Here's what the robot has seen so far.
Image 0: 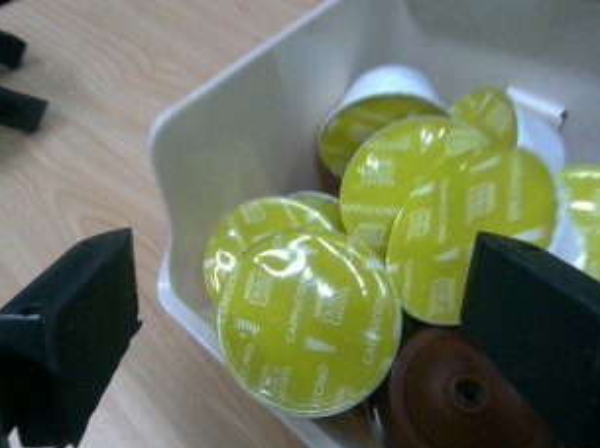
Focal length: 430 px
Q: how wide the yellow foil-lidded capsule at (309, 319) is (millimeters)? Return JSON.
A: {"answer_mm": 53}
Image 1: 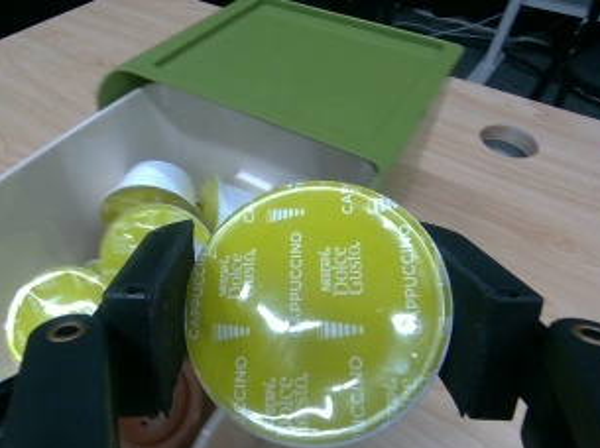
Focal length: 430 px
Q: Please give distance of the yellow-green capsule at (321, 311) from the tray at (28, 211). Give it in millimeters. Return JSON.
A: {"answer_mm": 165}
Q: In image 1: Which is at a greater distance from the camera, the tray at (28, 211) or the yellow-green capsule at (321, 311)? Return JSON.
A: {"answer": "tray"}
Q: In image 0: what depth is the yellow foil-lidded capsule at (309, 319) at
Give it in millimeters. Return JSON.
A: {"answer_mm": 121}
